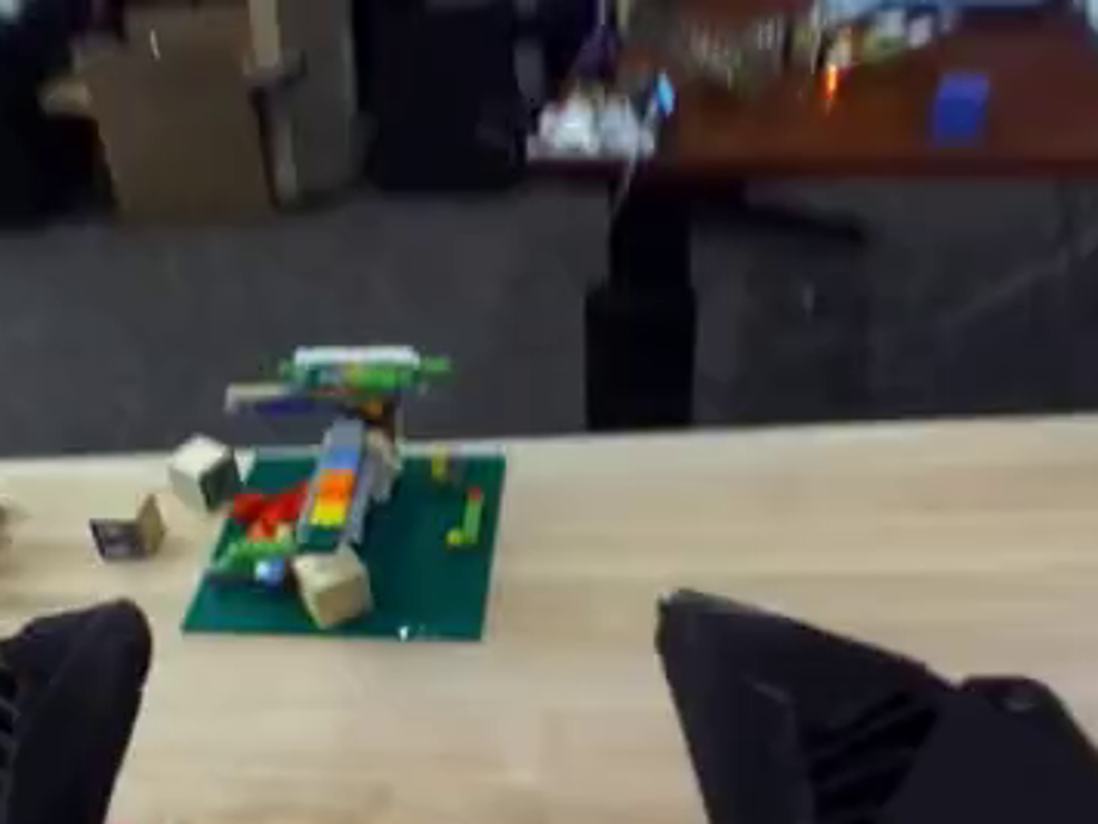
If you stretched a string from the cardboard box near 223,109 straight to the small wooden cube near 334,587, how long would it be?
117 in
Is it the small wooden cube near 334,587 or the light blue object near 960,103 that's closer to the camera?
the small wooden cube
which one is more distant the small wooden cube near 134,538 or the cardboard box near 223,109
the cardboard box
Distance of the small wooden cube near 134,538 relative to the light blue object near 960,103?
43 in
